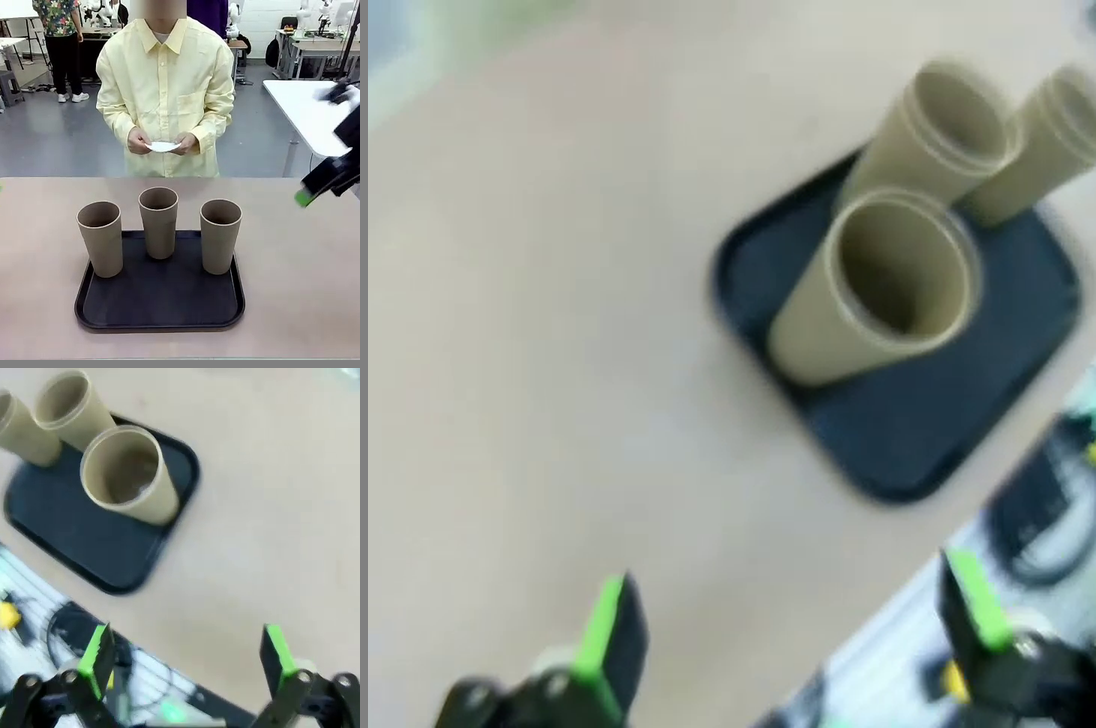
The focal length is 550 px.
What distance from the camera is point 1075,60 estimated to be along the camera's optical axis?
1.919 feet

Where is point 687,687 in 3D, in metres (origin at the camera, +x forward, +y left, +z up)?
(0.360, 0.035, -0.240)

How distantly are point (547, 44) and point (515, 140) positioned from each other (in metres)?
0.112

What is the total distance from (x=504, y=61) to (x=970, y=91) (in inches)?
15.63

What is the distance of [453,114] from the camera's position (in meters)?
0.406

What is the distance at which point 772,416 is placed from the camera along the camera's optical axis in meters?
0.414

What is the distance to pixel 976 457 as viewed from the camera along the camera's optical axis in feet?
1.446

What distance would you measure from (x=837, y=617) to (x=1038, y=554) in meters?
0.381

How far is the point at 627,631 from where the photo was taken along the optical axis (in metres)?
0.115

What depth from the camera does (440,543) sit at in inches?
13.59

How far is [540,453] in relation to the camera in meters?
0.374

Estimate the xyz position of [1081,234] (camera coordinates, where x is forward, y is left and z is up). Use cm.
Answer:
(51.8, -38.9, 14.7)

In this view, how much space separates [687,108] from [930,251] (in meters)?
0.261

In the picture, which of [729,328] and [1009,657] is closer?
[1009,657]

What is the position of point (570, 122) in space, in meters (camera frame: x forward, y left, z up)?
(0.425, 0.138, 0.205)

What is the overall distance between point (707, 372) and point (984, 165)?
0.242 metres

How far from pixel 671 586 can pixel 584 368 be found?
6.69 inches

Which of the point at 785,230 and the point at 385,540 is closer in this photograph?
the point at 385,540

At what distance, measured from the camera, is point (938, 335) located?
10.77 inches

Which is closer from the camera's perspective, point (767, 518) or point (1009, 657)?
point (1009, 657)

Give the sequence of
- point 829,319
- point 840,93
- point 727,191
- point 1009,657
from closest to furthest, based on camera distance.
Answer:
1. point 1009,657
2. point 829,319
3. point 727,191
4. point 840,93

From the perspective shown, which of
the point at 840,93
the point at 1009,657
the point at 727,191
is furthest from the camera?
the point at 840,93

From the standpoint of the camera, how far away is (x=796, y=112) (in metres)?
0.467
